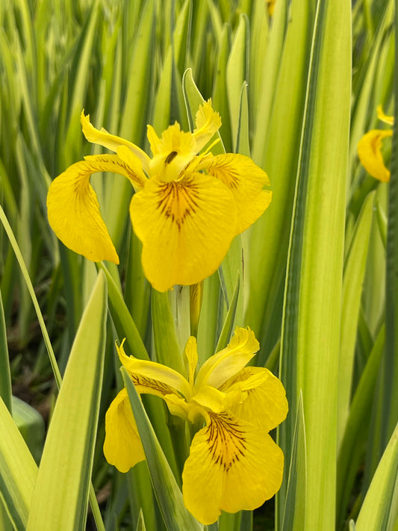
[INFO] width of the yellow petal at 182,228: 4 centimetres.
